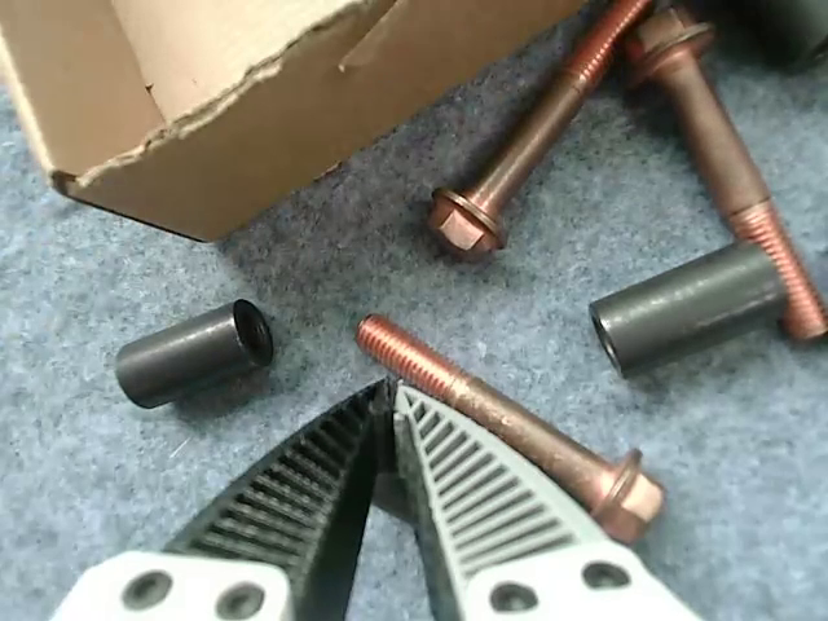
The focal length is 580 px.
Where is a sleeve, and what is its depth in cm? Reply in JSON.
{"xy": [196, 353], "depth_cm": 13.7}
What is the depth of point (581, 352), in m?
0.134
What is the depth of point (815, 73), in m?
0.130
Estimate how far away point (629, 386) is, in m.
0.131
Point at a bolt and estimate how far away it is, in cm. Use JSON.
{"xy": [505, 419], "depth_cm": 12.7}
